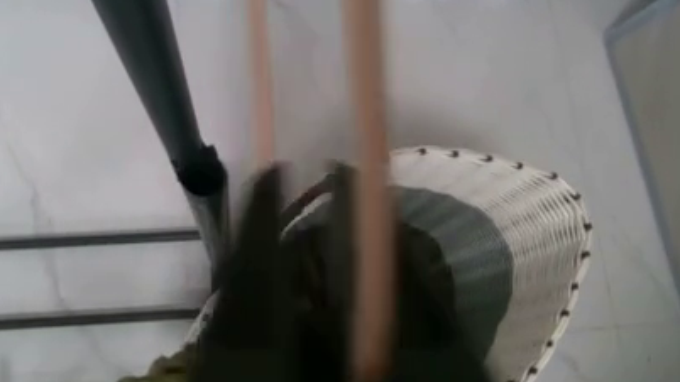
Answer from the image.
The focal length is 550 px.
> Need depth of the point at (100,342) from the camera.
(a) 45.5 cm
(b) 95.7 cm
(b) 95.7 cm
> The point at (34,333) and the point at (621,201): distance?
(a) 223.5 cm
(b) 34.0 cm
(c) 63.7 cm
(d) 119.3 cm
(d) 119.3 cm
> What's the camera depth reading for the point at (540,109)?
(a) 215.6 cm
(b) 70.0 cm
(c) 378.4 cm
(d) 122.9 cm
(d) 122.9 cm
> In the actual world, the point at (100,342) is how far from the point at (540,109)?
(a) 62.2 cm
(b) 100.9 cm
(b) 100.9 cm
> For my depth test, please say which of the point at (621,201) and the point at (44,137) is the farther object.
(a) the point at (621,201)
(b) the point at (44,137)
(a) the point at (621,201)
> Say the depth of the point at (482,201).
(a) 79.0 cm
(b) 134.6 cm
(a) 79.0 cm
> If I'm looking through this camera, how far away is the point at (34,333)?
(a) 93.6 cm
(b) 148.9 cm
(a) 93.6 cm
